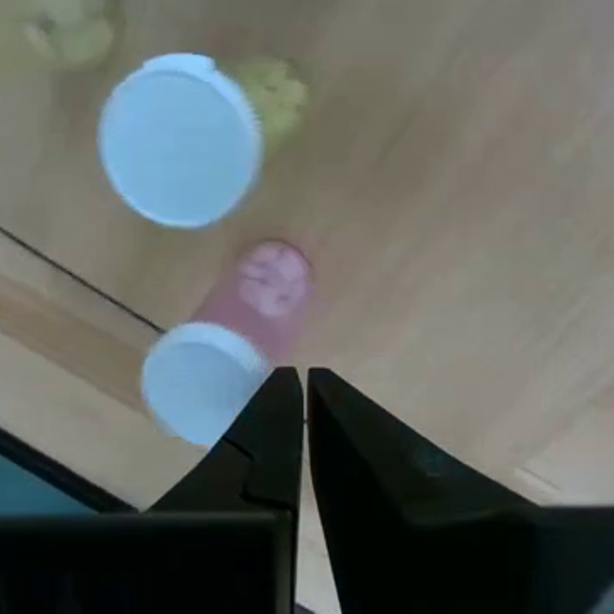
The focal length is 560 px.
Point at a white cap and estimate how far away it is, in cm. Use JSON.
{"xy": [181, 130], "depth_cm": 8.8}
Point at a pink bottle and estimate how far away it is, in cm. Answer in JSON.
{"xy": [212, 360], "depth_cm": 10.5}
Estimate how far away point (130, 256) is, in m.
0.17
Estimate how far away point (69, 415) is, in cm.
28.1
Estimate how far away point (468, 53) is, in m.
0.13
